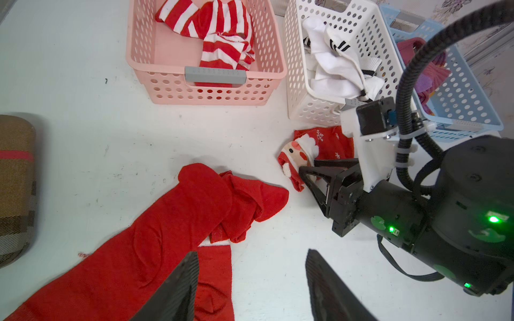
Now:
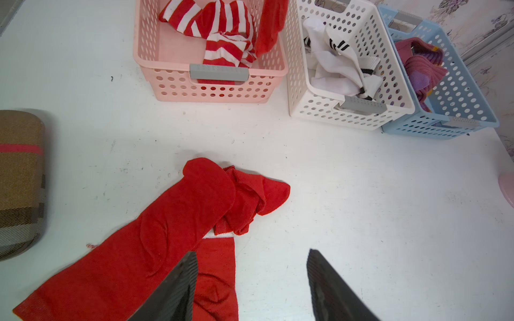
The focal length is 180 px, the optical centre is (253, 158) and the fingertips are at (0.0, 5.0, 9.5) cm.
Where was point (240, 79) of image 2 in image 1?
[238, 82]
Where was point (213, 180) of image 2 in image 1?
[209, 186]
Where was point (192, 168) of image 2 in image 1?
[187, 174]
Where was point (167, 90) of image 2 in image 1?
[163, 93]
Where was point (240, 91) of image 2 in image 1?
[237, 94]
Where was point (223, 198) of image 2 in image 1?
[219, 205]
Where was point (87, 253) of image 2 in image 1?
[79, 262]
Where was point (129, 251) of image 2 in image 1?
[122, 260]
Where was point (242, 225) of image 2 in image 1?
[238, 232]
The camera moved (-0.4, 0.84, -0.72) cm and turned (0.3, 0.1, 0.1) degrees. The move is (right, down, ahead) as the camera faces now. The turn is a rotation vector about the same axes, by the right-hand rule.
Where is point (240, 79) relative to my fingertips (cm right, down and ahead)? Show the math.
In image 1: (238, 82)
Lens distortion: small
Without the rotation = (238, 82) rotated by (-0.3, -0.1, -0.1) degrees = (238, 83)
Disparity in y = 83 - 79 = 4 px, too small to triangulate
Depth ≈ 25.7 cm
Right of the camera ≈ -1.9 cm
Down from the camera ≈ -10.5 cm
From the fingertips = (right, down, depth) - fingertips = (-1.9, -10.5, 25.7) - (0.0, 5.0, 9.5) = (-1.9, -15.5, 16.2) cm
Between the fingers? no
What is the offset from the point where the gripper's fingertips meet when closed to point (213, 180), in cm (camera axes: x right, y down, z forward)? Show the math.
In image 1: (209, 186)
Lens distortion: small
Without the rotation = (209, 186) rotated by (-0.3, -0.1, -0.1) degrees = (209, 187)
Disparity in y = 187 - 180 = 7 px, too small to triangulate
Depth ≈ 24.0 cm
Right of the camera ≈ -5.4 cm
Down from the camera ≈ 2.7 cm
From the fingertips = (right, down, depth) - fingertips = (-5.4, 2.7, 24.0) - (0.0, 5.0, 9.5) = (-5.4, -2.3, 14.5) cm
Between the fingers? no
